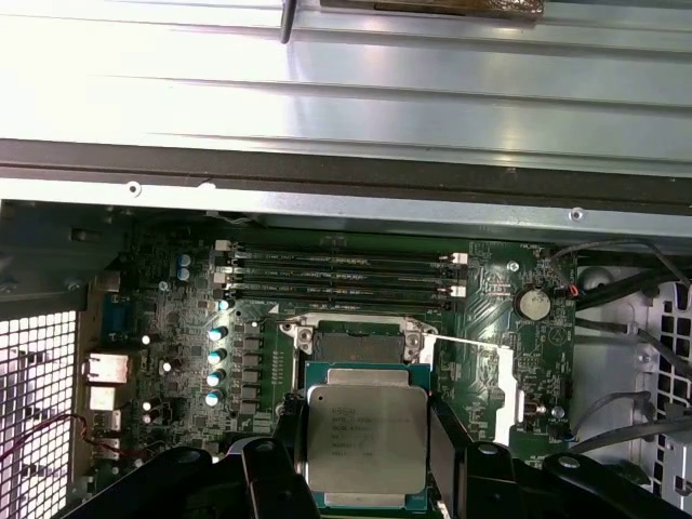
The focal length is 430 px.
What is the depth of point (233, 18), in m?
0.307
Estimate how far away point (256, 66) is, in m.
0.307
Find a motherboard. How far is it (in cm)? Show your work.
Location: (220, 316)
Edges: (98, 349), (572, 349)
Apparent size = 572 - 98 = 474 px
Physical size ≈ 30.3 cm
Depth = focal length * physical size / apparent size = 430 * 30.3 / 474 = 27.5 cm
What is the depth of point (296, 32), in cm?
30.8
